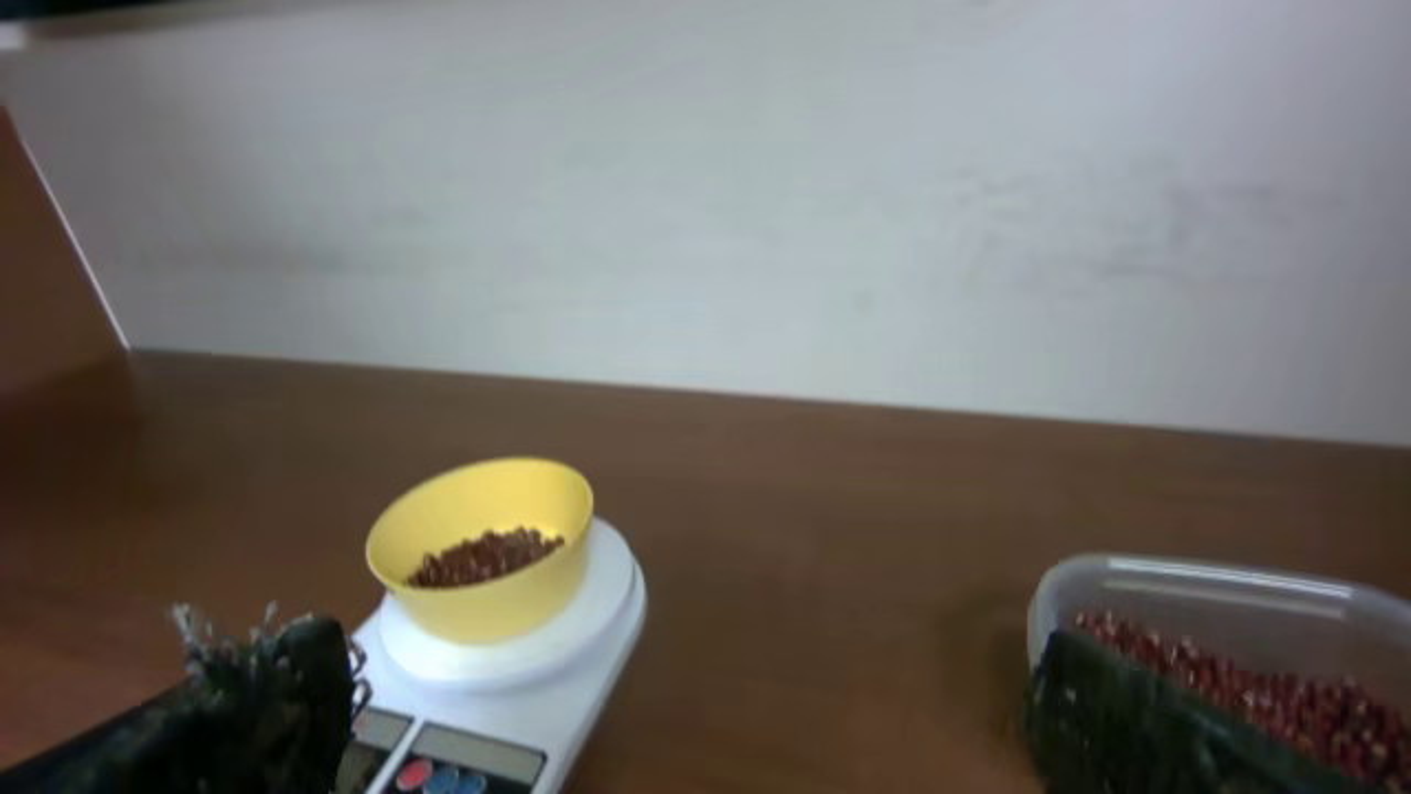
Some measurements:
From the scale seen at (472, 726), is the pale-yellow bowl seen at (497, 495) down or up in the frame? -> Up.
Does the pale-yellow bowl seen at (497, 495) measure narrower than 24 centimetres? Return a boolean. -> True
